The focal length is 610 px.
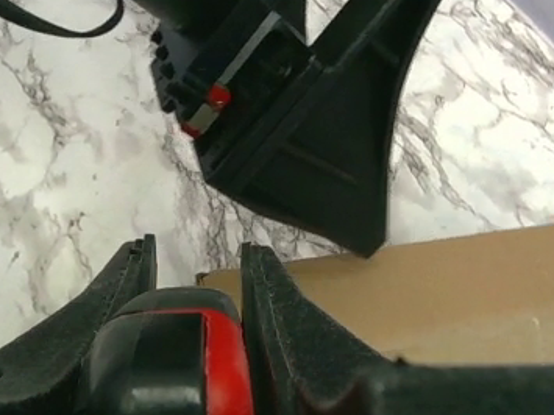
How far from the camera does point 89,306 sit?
3.96 inches

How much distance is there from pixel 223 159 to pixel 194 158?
0.984ft

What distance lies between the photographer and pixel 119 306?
102mm

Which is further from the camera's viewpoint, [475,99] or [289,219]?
[475,99]

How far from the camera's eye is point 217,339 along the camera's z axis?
89 mm

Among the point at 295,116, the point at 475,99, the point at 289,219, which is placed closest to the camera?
the point at 295,116

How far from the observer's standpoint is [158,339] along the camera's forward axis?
0.09m

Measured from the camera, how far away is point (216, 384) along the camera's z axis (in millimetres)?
82

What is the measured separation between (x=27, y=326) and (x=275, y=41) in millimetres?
289

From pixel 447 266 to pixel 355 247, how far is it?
4.7 cm

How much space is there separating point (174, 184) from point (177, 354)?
15.35 inches

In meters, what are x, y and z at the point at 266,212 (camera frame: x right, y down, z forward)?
(-0.004, 0.002, 0.202)

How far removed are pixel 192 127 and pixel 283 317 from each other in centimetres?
10.9

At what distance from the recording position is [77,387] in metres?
0.07

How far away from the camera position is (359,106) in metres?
0.20

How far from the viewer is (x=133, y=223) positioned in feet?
1.45

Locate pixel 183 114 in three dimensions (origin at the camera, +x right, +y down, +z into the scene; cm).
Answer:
(-3.0, -2.9, 19.2)

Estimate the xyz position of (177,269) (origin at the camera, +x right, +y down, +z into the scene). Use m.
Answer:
(-0.071, 0.043, 0.432)

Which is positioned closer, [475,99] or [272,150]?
[272,150]

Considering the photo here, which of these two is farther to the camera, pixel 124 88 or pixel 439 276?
pixel 124 88

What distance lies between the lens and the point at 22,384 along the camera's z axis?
68 mm

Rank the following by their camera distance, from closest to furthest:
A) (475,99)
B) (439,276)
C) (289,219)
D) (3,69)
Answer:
(289,219), (439,276), (3,69), (475,99)

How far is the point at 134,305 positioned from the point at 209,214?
361mm
